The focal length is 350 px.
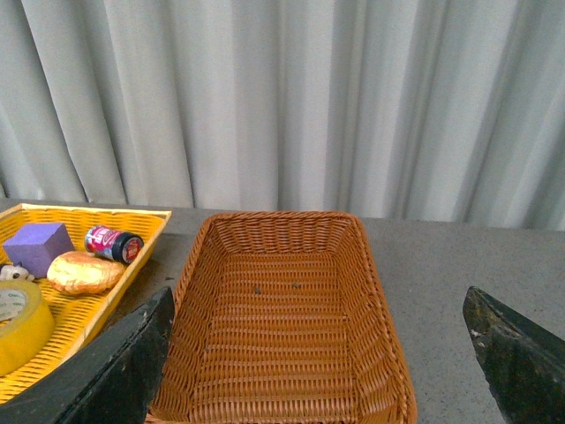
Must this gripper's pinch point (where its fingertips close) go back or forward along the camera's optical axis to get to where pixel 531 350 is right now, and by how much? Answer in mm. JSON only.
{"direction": "back", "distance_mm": 29}

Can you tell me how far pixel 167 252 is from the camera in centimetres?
58.8

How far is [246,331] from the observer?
422 millimetres

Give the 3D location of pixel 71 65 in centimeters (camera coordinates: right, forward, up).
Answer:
(-34.5, 56.9, 24.6)

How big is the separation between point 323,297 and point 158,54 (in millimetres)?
454

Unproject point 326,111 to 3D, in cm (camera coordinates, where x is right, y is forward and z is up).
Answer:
(7.4, 59.7, 17.8)

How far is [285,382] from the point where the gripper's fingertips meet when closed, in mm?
304

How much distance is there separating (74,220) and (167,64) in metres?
0.305

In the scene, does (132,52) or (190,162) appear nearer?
(132,52)

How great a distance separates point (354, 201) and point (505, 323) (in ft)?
2.120

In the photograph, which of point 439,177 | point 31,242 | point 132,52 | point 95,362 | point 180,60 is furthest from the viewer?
point 439,177

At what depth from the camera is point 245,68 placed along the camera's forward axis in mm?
553

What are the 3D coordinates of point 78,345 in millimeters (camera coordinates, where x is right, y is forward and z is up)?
(-209, 355, -132)

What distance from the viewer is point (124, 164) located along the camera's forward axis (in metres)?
0.694

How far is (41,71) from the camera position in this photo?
593 millimetres

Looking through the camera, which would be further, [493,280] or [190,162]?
[190,162]

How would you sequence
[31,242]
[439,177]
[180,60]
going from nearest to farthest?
[31,242] → [180,60] → [439,177]

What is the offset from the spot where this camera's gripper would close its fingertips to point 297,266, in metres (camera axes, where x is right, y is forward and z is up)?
(0.014, 0.434, -0.053)

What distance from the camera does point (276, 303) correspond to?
46.4 cm

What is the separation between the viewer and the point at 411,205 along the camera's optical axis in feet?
2.327

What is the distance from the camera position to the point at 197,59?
0.576 meters

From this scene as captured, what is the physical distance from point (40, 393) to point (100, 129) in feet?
2.208

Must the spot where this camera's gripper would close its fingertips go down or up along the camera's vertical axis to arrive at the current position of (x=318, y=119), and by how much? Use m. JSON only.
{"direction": "up", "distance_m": 0.190}

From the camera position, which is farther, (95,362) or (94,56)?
(94,56)

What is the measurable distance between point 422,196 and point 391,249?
16.1 cm

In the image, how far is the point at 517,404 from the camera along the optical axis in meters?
0.077

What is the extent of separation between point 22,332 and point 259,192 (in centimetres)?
42.0
